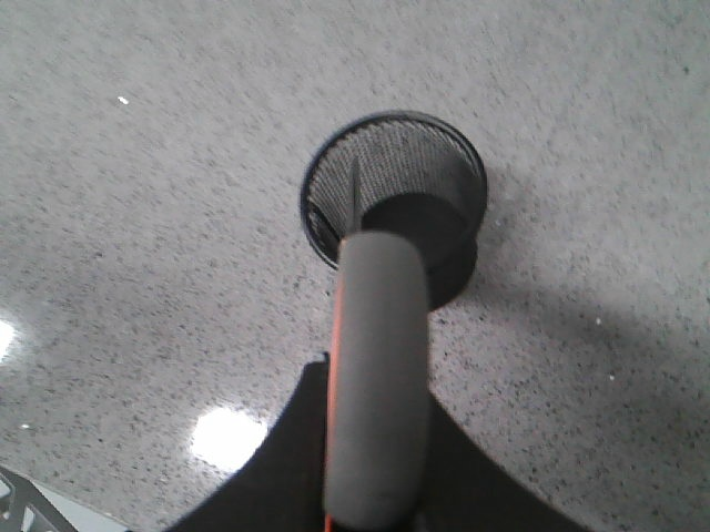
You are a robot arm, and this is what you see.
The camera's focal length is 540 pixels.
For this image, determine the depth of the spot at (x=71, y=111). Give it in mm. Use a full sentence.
The estimated depth of the spot at (x=71, y=111) from the camera is 434 mm.
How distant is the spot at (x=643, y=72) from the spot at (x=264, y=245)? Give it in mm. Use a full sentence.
The estimated distance from the spot at (x=643, y=72) to the spot at (x=264, y=245) is 271 mm.
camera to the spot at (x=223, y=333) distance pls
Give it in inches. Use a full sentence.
The spot at (x=223, y=333) appears at a camera distance of 13.9 in.
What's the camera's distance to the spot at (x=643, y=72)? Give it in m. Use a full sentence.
From the lens, the spot at (x=643, y=72) is about 0.353 m away.
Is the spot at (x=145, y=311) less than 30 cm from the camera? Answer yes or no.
no
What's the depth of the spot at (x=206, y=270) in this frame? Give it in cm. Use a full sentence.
Measured from the camera, the spot at (x=206, y=270) is 36.8 cm away.
